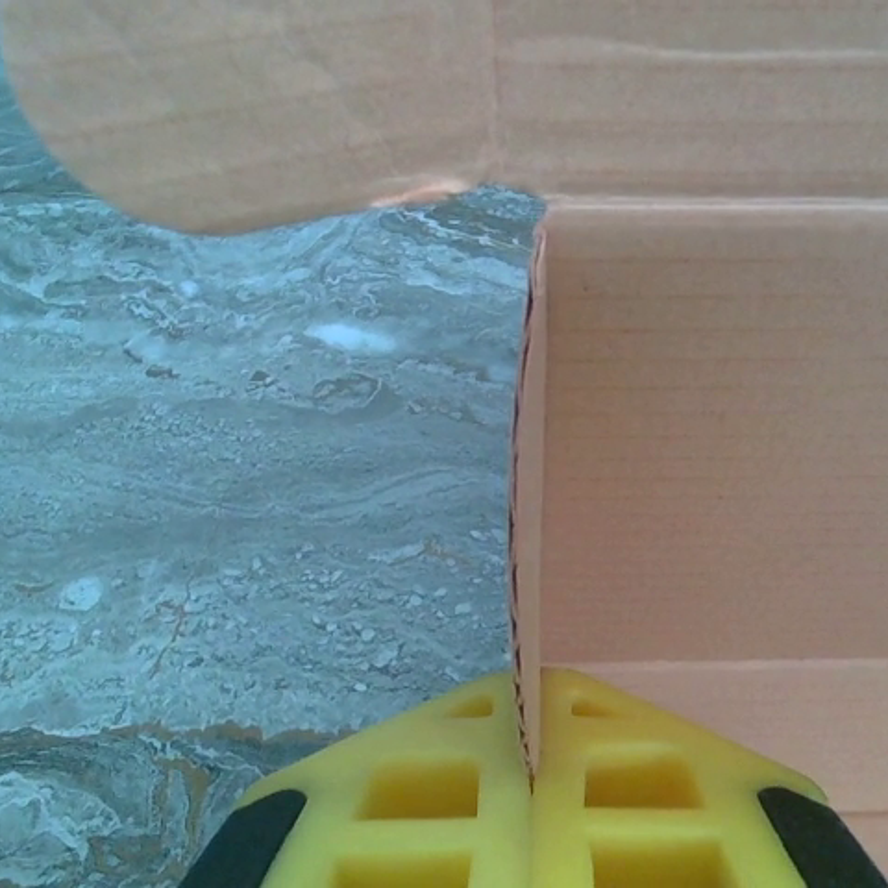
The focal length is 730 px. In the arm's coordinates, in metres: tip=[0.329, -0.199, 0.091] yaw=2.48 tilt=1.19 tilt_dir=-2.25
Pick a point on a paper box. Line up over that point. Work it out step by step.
Paper box: pixel (803, 426)
Where the gripper would land: (511, 862)
Gap right in the picture ≈ 0.036 m
Gap up in the picture ≈ 0.028 m
Picture right, in the arm's axes = (cos(yaw), sin(yaw)) = (cos(2.48), sin(2.48)) = (-0.789, 0.614)
Picture up, in the arm's axes = (-sin(yaw), cos(yaw)) = (-0.614, -0.789)
Move = gap right × picture right + gap up × picture up = 0.036 × (-0.789, 0.614) + 0.028 × (-0.614, -0.789) = (-0.046, 0.000) m
New position = tip + move = (0.329, -0.199) + (-0.046, 0.000) = (0.283, -0.199) m
Length of the move = √((-0.046)² + 0.000²) = 0.046 m
Already lined up (within 0.02 m)? 0.046 ≥ 0.02, so no
